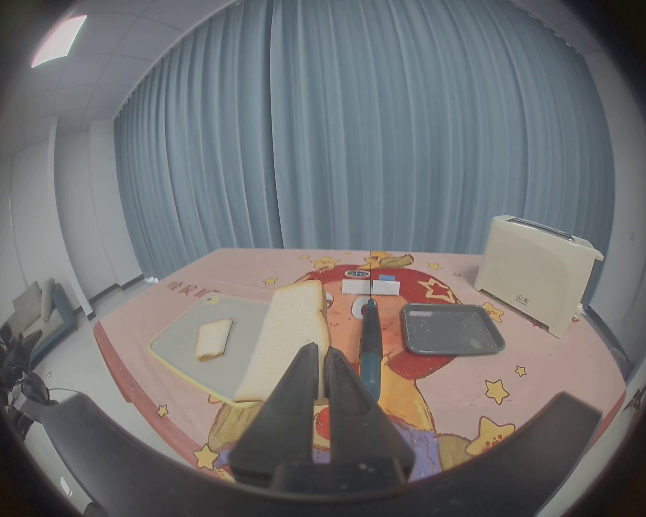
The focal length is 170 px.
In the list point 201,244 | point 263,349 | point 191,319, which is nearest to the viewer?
point 263,349

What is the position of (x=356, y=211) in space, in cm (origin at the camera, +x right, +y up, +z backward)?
(20.1, 27.7, -100.5)

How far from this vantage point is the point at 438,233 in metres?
0.93

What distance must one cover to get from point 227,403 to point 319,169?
1.08m

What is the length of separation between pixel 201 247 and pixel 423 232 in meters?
1.85

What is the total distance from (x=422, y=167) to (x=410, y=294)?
829 mm

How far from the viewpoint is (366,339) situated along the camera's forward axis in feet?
0.58

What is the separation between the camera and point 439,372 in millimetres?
171

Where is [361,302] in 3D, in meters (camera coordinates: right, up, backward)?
(0.074, -0.085, -0.326)

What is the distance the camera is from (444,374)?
16.6cm

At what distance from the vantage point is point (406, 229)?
37.95 inches

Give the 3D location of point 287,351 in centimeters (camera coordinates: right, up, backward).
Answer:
(-1.9, -5.1, -8.8)

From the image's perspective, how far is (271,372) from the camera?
81 mm

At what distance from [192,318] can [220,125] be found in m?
1.37

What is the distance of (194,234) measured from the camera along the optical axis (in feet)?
4.73

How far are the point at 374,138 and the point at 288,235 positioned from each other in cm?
78.5

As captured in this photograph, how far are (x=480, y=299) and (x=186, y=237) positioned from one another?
2114mm

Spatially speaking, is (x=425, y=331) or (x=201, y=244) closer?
(x=425, y=331)

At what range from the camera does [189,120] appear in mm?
997

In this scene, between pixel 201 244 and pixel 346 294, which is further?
pixel 201 244

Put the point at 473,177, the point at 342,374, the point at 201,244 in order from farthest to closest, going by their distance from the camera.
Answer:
the point at 201,244 → the point at 473,177 → the point at 342,374

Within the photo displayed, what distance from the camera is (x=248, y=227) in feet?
4.02

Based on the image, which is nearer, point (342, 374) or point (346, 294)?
point (342, 374)
